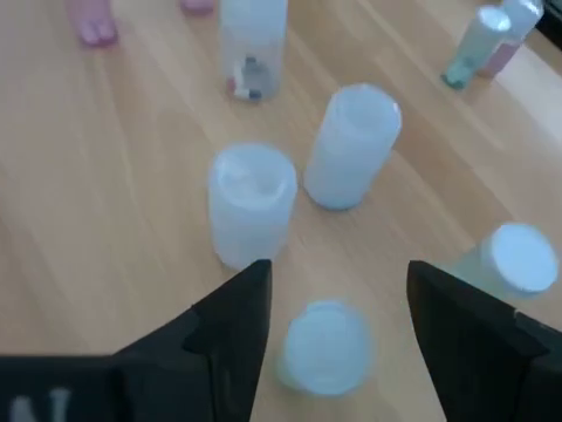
Sideways distance, fingertips to the small pale bottle, in inches? Tell me briefly.

0.2 in left, approximately.

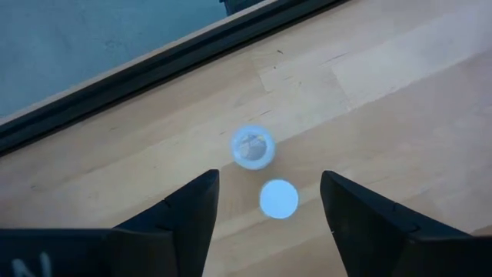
Sideways distance, fingertips to the black frame rail at pixel (154,73), in inches? Tell me briefly.

3.9 in left, approximately.

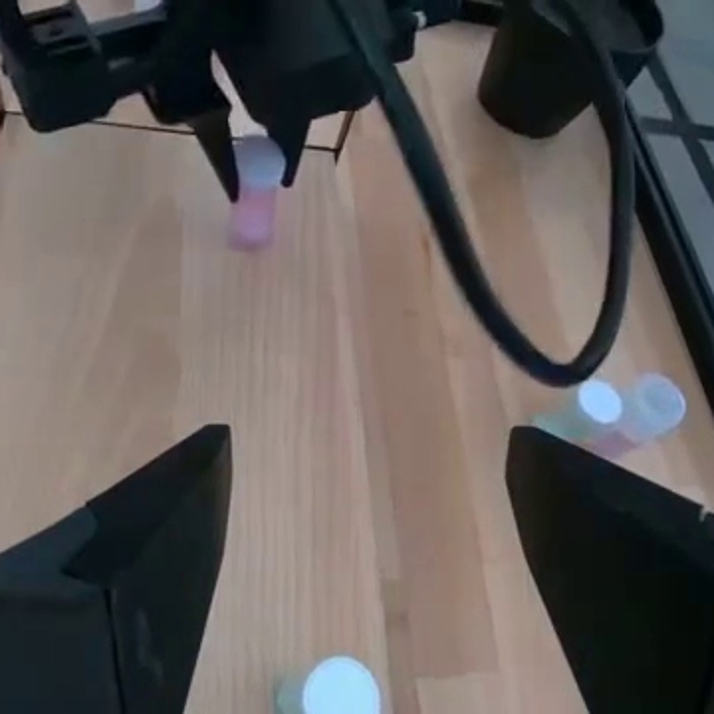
Sideways distance, fingertips to the pink bottle at pixel (250,205), in inches? Tell me briefly.

1.6 in left, approximately.

